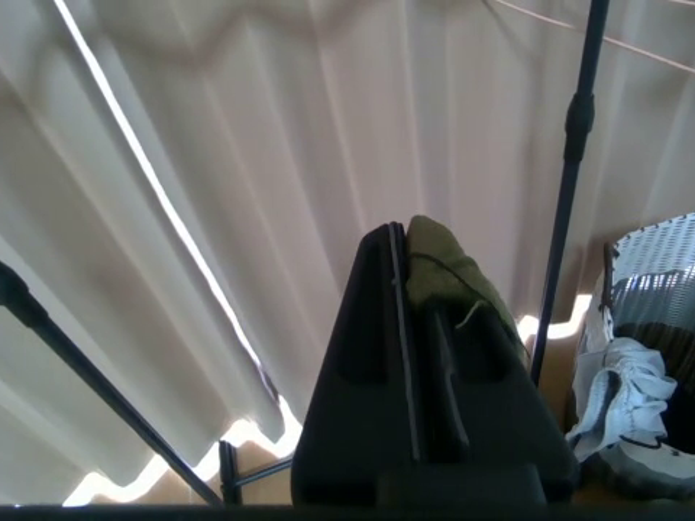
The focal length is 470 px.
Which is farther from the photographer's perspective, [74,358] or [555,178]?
[555,178]

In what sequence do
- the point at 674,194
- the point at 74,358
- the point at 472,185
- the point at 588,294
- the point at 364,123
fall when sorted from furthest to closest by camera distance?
the point at 588,294
the point at 674,194
the point at 472,185
the point at 364,123
the point at 74,358

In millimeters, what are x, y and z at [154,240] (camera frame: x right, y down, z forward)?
(-296, -31, 748)

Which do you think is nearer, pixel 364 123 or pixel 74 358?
pixel 74 358

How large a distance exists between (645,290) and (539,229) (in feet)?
0.892

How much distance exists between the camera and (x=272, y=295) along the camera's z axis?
0.938 metres

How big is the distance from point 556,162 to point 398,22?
1.462ft

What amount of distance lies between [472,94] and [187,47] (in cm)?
43.7

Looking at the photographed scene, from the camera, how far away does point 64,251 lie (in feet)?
2.424

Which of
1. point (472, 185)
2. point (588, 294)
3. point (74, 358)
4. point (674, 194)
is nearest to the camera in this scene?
point (74, 358)

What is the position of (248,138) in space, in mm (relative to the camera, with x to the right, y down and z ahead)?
(-146, -182, 716)

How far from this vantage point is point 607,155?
0.910m

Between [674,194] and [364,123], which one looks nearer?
[364,123]

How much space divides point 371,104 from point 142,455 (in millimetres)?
1001

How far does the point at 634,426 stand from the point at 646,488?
1.025ft

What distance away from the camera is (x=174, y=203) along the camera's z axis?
0.713 m

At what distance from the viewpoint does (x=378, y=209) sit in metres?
0.873

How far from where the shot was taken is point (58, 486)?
3.872 feet

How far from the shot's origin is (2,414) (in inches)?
38.93

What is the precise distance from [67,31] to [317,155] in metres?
0.351

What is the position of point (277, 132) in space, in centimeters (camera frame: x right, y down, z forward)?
(-10.0, -18.4, 68.6)

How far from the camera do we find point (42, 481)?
114.7 cm

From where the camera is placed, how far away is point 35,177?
0.668 meters
